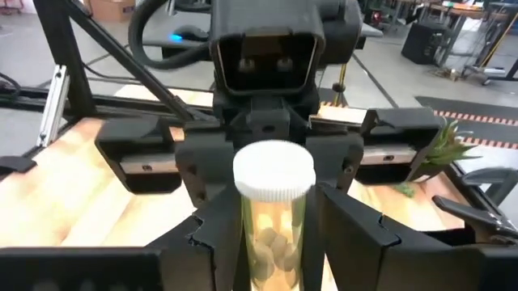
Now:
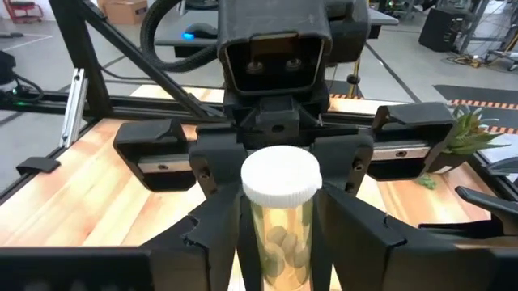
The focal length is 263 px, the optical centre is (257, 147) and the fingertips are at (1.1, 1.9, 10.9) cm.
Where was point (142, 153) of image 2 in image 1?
[125, 151]
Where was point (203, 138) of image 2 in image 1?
[191, 137]
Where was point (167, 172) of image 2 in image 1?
[151, 173]
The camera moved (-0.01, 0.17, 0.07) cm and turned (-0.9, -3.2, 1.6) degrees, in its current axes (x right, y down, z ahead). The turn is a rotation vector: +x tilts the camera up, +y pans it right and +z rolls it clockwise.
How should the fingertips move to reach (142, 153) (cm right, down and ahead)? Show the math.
In image 1: (125, 151)
Lens distortion: small
Corrected for the turn = (125, 151) rotated by (0.9, 3.2, -1.6) degrees = (143, 150)
Disparity in y = 150 - 153 = -3 px, too small to triangulate
Estimated depth ~ 15.1 cm
Right of the camera = (x - centre x) * depth / focal length = (142 - 257) * 15.1 / 263 = -6.6 cm
Down from the camera = (y - centre y) * depth / focal length = (153 - 147) * 15.1 / 263 = 0.3 cm
From the fingertips = (right, down, depth) - fingertips = (-6.6, 0.3, 15.1) - (1.1, 1.9, 10.9) = (-7.7, -1.6, 4.2) cm
If I closed now, would that point be between the fingertips? no
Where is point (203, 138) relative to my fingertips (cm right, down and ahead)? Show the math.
In image 1: (191, 137)
Lens distortion: small
Corrected for the turn = (191, 137) rotated by (0.9, 3.2, -1.6) degrees = (206, 135)
Disparity in x = 206 - 203 = 3 px, too small to triangulate
Estimated depth ~ 13.7 cm
Right of the camera = (x - centre x) * depth / focal length = (203 - 257) * 13.7 / 263 = -2.8 cm
Down from the camera = (y - centre y) * depth / focal length = (138 - 147) * 13.7 / 263 = -0.5 cm
From the fingertips = (right, down, depth) - fingertips = (-2.8, -0.5, 13.7) - (1.1, 1.9, 10.9) = (-3.9, -2.4, 2.8) cm
If I closed now, would that point be between the fingertips? no
